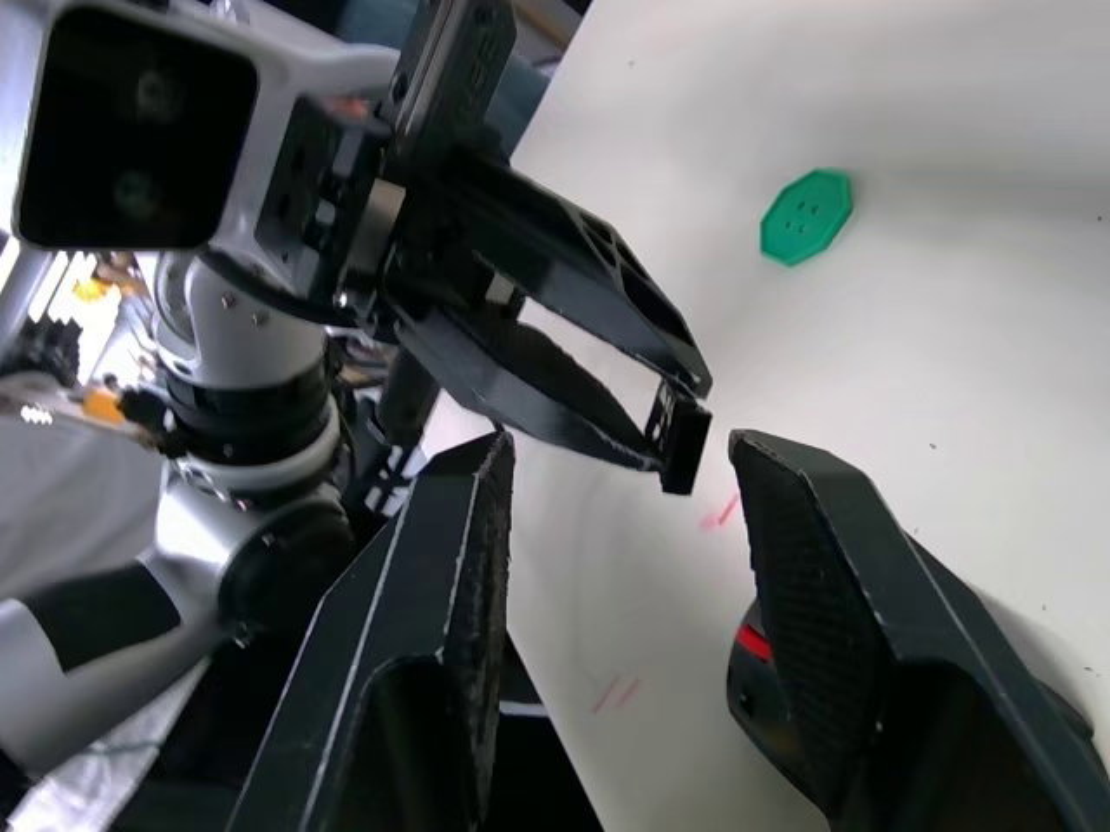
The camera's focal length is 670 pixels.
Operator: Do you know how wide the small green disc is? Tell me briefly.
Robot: About 1.8 inches, judging by the image.
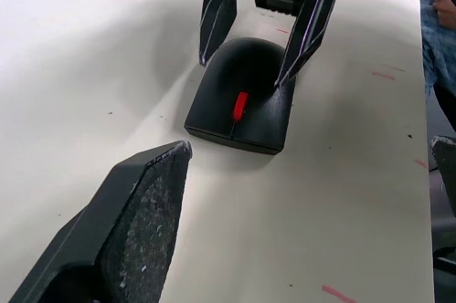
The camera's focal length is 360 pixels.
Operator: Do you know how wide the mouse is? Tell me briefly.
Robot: About 2.2 inches, judging by the image.
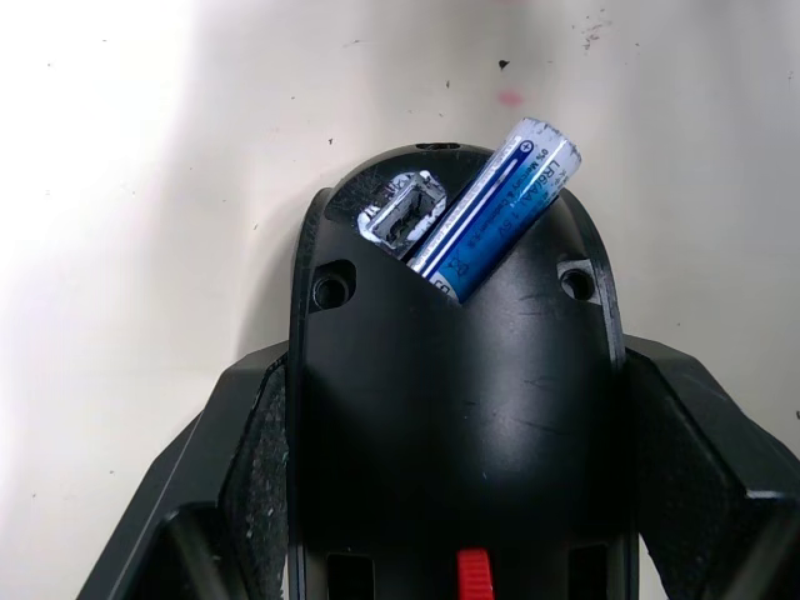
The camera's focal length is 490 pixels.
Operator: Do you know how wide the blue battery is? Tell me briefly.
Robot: About 0.5 inches, judging by the image.
